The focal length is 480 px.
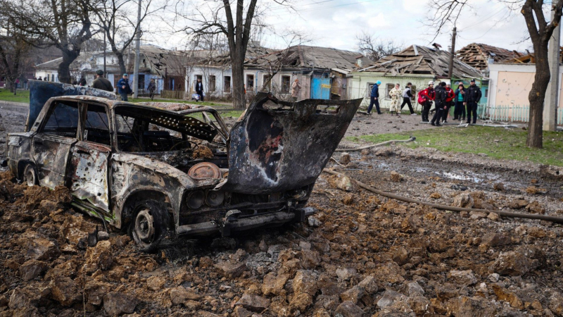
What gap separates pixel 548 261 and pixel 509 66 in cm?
2334

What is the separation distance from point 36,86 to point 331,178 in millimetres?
5775

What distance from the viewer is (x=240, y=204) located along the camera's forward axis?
493cm

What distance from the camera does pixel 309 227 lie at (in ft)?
19.7

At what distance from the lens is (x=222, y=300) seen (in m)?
3.95

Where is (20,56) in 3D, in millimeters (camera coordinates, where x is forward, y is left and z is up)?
(37156, 20221, 7865)

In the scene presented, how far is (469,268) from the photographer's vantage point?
4.97 m

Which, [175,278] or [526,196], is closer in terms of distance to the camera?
[175,278]

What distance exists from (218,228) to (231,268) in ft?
1.54

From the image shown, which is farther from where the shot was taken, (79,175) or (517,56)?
(517,56)

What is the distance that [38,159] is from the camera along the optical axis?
6340mm

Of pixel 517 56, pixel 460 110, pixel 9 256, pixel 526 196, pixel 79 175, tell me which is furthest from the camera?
pixel 517 56

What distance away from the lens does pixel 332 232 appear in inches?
232

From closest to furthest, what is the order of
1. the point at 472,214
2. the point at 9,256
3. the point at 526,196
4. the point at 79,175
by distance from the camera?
the point at 9,256, the point at 79,175, the point at 472,214, the point at 526,196

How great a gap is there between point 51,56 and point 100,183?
80296mm

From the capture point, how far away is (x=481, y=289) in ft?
14.1

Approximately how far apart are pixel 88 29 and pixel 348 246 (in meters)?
28.3

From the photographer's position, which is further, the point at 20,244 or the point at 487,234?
the point at 487,234

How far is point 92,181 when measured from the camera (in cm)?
541

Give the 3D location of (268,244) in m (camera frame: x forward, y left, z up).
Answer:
(5.25, 0.14, -0.94)

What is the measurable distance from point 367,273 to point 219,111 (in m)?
18.6

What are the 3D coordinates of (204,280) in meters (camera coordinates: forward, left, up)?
(4.31, 0.69, -1.09)

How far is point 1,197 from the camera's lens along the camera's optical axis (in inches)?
240
